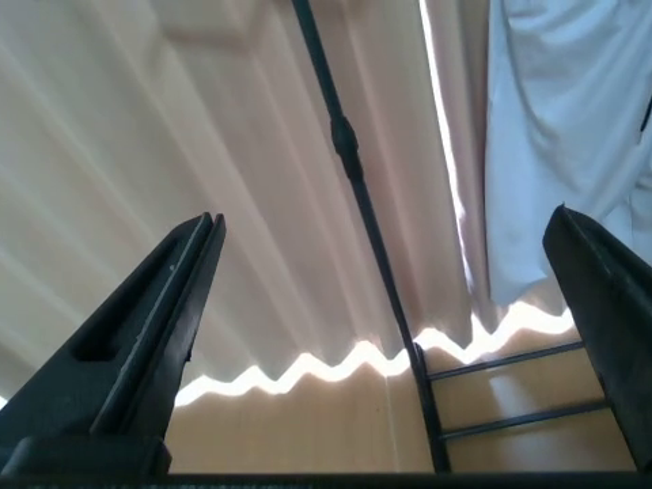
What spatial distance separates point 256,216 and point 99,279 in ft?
1.512

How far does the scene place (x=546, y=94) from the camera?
70.3 centimetres

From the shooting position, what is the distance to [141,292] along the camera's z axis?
122 mm

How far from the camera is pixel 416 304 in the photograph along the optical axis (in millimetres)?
1261

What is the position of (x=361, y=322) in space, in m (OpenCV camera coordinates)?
(0.103, 0.224, 1.304)

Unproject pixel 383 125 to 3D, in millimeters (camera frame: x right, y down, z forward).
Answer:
(113, -235, 887)

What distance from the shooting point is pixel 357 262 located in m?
1.092

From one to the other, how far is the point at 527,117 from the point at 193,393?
1240mm

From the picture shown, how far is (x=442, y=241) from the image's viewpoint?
1036 mm

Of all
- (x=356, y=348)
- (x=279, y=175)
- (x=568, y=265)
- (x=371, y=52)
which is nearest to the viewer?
(x=568, y=265)

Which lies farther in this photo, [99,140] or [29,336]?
[29,336]

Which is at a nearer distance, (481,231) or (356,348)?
(481,231)

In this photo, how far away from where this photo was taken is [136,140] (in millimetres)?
882

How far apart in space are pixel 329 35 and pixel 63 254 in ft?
2.566

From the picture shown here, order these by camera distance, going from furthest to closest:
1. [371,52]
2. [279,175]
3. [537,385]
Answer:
[537,385], [279,175], [371,52]

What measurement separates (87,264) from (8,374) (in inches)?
25.12

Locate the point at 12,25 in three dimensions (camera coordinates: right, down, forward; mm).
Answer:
(-486, -341, 730)

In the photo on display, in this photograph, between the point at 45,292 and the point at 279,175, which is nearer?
the point at 279,175

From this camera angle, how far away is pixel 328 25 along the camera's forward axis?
74.8 cm

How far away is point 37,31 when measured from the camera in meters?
0.734

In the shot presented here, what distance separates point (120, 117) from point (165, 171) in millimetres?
133

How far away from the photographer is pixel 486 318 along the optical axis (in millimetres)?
1207

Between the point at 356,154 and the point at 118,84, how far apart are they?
45.6 cm
